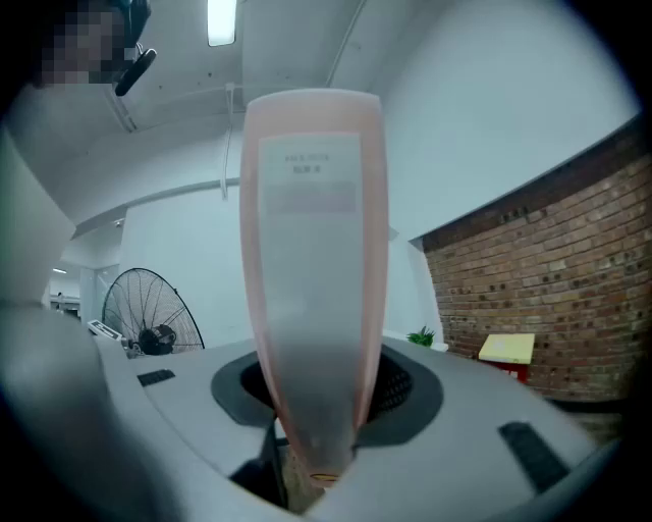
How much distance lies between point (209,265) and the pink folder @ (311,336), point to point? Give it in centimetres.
roughly 114.0 centimetres
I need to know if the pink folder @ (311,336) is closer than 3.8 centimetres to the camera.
No
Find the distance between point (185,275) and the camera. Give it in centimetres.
I'd say 81.8 centimetres.
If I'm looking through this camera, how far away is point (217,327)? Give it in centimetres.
Approximately 82.3 centimetres.
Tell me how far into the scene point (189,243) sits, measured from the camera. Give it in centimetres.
Maybe 86.6 centimetres.
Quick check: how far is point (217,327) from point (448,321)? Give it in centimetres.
The distance is about 173.7 centimetres.
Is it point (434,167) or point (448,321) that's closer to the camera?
Point (434,167) is closer to the camera.
